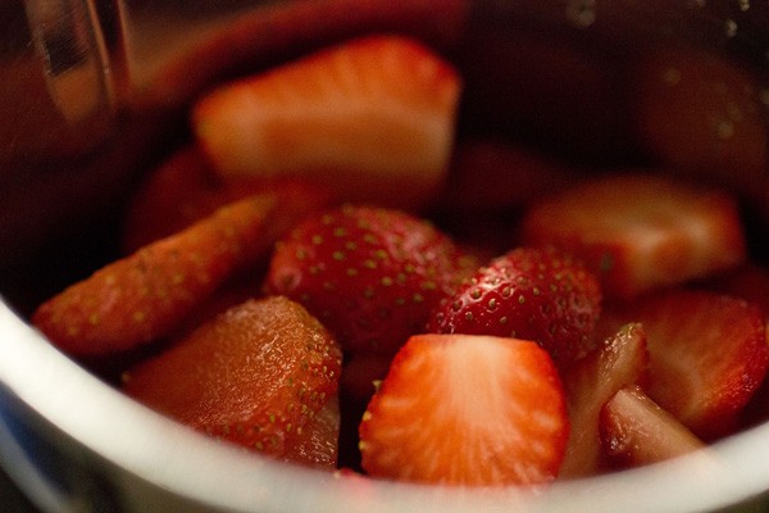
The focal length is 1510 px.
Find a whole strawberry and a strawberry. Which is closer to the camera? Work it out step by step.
Whole strawberry: pixel (365, 275), depth: about 18.6 cm
Strawberry: pixel (341, 121), depth: about 20.9 cm
Compare the depths: 18.6 < 20.9
Closer to the camera: whole strawberry
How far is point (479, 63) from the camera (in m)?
0.22
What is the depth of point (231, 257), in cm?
19.0
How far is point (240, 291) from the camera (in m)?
0.20
